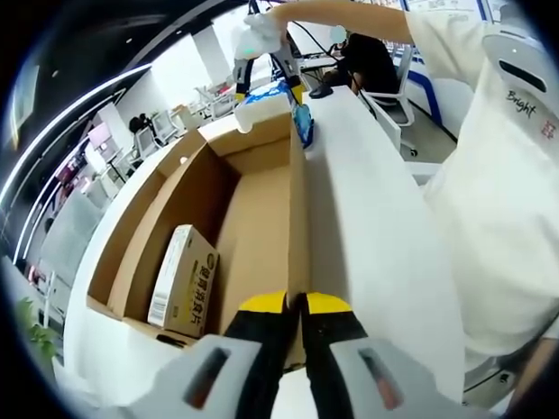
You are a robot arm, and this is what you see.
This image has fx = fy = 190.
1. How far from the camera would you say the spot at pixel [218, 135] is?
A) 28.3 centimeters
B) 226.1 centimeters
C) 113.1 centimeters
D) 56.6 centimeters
A)
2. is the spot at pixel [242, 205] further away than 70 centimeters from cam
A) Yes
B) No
B)
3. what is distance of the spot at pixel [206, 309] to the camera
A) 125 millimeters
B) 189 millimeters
B)
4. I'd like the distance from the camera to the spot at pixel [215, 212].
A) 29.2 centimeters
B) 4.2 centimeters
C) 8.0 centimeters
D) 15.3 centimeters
A)
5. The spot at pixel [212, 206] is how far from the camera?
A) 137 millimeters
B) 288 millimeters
B)
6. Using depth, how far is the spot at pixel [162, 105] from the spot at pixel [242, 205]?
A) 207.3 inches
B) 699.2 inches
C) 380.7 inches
A)
